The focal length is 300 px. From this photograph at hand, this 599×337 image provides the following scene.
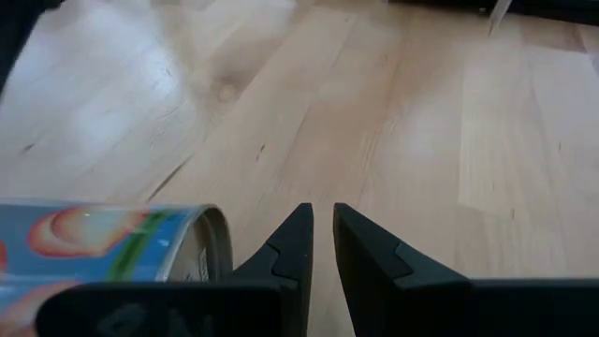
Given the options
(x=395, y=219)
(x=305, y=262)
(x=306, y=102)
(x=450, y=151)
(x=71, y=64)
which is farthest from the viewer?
(x=71, y=64)

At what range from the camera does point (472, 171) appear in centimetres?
16.3

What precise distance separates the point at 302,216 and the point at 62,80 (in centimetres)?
22.4

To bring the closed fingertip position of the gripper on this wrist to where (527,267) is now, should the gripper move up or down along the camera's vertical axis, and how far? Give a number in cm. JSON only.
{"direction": "down", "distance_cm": 2.4}

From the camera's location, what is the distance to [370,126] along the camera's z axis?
184 millimetres

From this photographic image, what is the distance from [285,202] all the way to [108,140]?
0.11m

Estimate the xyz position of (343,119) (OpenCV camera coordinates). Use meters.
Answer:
(0.027, -0.030, 0.188)

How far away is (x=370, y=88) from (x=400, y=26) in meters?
0.10

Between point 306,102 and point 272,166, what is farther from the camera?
point 306,102

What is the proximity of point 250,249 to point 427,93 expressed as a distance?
15.8 cm

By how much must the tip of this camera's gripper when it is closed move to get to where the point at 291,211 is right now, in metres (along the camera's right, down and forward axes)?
(-0.015, 0.002, 0.037)

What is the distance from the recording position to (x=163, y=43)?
0.24 metres

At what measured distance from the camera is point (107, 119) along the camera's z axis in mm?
186

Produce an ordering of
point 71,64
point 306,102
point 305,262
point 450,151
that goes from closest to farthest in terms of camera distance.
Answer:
1. point 305,262
2. point 450,151
3. point 306,102
4. point 71,64

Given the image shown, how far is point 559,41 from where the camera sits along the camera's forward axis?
0.25 m

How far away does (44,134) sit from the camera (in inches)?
7.00

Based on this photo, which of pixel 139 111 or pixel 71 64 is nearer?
pixel 139 111

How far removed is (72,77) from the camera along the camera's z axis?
0.704ft

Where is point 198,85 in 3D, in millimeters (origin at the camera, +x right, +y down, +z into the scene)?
(-71, -57, 209)

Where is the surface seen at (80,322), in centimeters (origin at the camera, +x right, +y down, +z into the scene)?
(-2.4, 1.7, 3.3)

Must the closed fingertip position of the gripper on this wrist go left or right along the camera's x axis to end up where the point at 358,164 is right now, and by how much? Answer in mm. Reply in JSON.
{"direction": "right", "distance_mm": 22}

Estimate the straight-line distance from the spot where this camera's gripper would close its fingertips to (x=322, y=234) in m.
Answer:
0.03

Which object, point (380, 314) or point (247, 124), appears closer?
point (380, 314)

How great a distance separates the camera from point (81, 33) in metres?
0.26

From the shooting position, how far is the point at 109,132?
0.18 meters

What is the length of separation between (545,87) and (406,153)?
130 millimetres

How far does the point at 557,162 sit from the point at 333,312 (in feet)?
0.50
